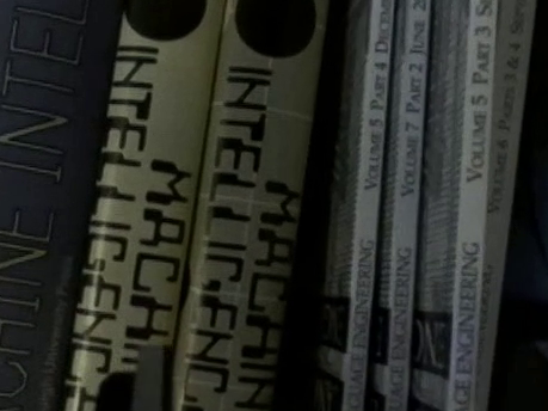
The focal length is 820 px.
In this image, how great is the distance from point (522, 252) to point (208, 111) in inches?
3.55

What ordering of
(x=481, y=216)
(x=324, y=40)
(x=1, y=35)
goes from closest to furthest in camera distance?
(x=481, y=216) → (x=1, y=35) → (x=324, y=40)

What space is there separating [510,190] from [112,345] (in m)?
0.108

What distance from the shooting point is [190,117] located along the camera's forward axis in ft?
0.740

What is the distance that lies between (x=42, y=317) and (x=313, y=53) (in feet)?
0.340

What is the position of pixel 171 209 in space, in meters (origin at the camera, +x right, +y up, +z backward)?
(-0.028, -0.001, -0.223)

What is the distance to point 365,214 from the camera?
0.210 metres

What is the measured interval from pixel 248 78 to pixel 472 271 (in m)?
0.080

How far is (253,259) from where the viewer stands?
225 millimetres

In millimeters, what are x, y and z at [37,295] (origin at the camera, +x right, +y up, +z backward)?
(-64, -24, -213)

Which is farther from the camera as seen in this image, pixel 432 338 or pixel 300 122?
pixel 300 122

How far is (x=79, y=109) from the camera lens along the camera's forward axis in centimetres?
21.9

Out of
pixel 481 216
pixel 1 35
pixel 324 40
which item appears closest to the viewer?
pixel 481 216

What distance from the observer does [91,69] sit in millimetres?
221

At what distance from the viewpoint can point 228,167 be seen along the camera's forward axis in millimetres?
226

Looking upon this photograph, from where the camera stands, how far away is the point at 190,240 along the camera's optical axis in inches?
8.81

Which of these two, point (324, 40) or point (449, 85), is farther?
point (324, 40)

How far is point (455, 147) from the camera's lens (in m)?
0.201

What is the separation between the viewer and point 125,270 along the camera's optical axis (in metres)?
0.219

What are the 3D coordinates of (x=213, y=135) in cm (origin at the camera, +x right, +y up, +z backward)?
(-1.7, 1.9, -22.7)

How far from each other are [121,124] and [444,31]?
0.086m

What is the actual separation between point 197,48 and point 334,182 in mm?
52

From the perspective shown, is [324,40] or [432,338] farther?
[324,40]
